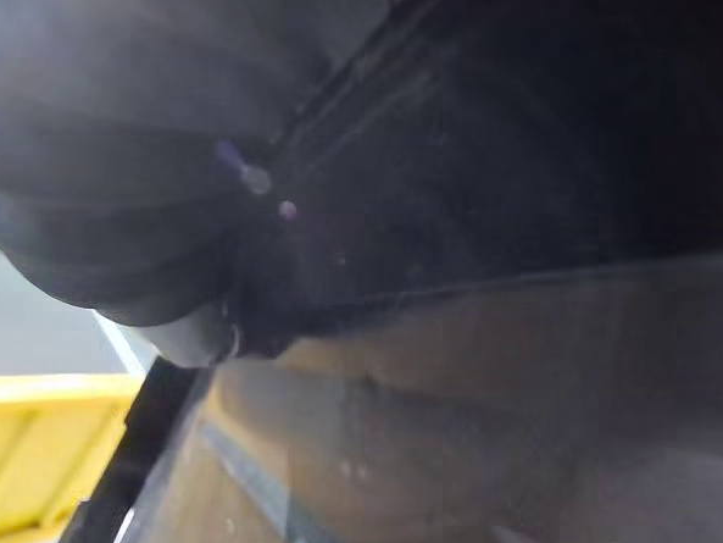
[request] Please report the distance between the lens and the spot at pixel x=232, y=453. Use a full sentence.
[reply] In this image, the depth of the spot at pixel x=232, y=453 is roughly 0.090 meters.
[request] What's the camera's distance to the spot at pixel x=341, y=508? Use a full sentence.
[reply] The spot at pixel x=341, y=508 sits 0.068 meters from the camera.
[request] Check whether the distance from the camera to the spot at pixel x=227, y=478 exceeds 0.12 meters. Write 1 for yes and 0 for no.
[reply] 0
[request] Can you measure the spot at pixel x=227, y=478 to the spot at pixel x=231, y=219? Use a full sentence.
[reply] The direct distance between the spot at pixel x=227, y=478 and the spot at pixel x=231, y=219 works out to 0.067 meters.
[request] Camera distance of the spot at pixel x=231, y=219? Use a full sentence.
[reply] The distance from the camera to the spot at pixel x=231, y=219 comes out to 0.070 meters.
